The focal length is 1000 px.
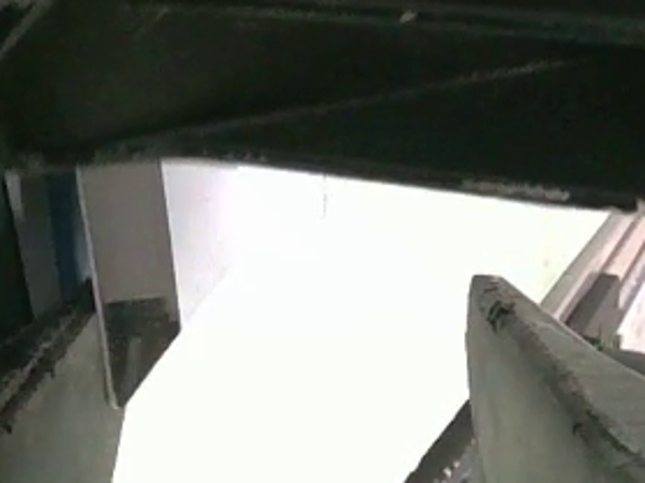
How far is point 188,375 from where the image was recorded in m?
0.185

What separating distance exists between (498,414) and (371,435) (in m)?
0.155

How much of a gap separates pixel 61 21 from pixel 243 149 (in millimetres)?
21

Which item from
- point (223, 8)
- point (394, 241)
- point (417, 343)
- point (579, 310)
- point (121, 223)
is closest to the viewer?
point (223, 8)

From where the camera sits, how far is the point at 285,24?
0.086m

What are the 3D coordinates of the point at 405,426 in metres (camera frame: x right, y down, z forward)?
(0.024, 0.054, 0.296)

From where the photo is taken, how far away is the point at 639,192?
0.292 feet

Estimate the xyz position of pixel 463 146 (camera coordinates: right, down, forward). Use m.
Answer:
(0.013, -0.009, 0.092)

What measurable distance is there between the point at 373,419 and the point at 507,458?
0.507ft

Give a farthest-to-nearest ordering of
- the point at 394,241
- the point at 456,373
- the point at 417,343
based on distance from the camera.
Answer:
1. the point at 456,373
2. the point at 417,343
3. the point at 394,241

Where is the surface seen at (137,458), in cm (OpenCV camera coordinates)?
(-3.2, 3.8, 17.4)

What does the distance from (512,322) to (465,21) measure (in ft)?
0.171

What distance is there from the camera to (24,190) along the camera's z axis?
0.424ft

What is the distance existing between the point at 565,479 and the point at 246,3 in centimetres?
5.2

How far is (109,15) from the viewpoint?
0.084 metres

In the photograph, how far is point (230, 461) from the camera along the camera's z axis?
0.204 metres

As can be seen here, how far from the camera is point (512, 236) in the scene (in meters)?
0.376

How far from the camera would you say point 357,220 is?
0.246m

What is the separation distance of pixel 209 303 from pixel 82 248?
0.052 m

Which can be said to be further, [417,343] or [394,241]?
[417,343]

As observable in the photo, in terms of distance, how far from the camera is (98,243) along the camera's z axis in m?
0.135

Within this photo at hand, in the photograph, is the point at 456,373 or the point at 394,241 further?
the point at 456,373

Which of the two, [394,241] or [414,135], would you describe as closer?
[414,135]
